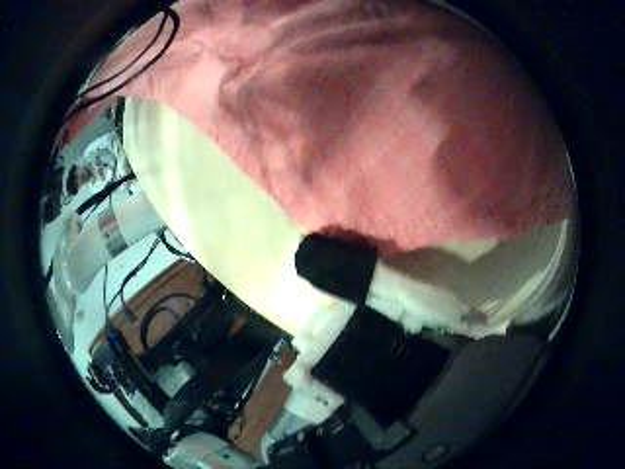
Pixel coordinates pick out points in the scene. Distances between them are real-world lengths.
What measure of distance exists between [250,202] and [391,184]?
56 millimetres

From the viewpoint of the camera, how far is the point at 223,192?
0.069 metres

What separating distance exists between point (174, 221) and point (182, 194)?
0.216 feet

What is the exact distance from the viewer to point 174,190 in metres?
0.097

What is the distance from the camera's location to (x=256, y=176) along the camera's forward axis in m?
0.056

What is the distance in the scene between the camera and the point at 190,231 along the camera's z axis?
4.58 inches

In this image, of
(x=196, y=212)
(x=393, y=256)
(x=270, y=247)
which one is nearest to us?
(x=393, y=256)

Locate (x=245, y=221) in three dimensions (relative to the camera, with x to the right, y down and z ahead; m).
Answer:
(-0.032, -0.004, 0.072)

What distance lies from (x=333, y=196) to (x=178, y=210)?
14.4cm

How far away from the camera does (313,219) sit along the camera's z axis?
5.4 centimetres

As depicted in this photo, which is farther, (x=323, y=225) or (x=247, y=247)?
(x=247, y=247)

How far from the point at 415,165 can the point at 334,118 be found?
0.024 meters

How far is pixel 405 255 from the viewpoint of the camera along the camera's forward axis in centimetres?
4.5

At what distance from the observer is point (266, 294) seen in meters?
0.102

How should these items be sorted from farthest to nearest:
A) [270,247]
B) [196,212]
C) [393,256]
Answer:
[196,212]
[270,247]
[393,256]

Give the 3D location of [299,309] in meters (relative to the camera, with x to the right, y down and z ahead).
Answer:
(-0.005, 0.054, 0.093)

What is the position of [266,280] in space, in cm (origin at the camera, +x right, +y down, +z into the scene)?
(-2.7, 3.3, 9.1)

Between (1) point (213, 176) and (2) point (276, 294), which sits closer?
(1) point (213, 176)

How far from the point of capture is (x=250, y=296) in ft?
0.388

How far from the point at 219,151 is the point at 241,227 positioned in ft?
0.133

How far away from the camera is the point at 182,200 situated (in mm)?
97

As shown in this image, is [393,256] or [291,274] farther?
[291,274]
